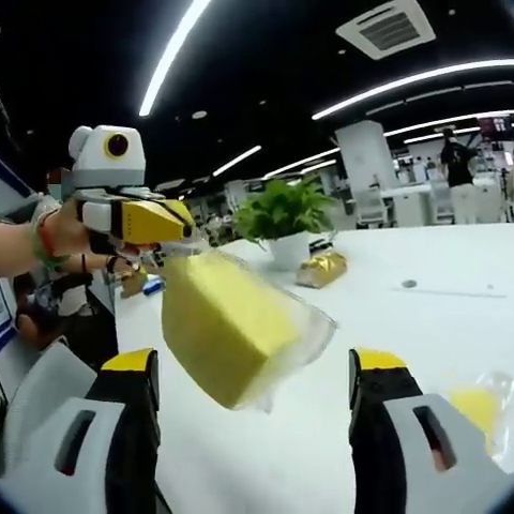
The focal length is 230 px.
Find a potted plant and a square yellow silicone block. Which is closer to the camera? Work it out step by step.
Potted plant: pixel (281, 216), depth ≈ 72.5 cm
Square yellow silicone block: pixel (228, 327), depth ≈ 9.8 cm
Depths: 9.8 < 72.5
Closer to the camera: square yellow silicone block
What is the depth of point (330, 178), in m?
5.001
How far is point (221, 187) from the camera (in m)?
5.508
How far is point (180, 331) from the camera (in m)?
0.121
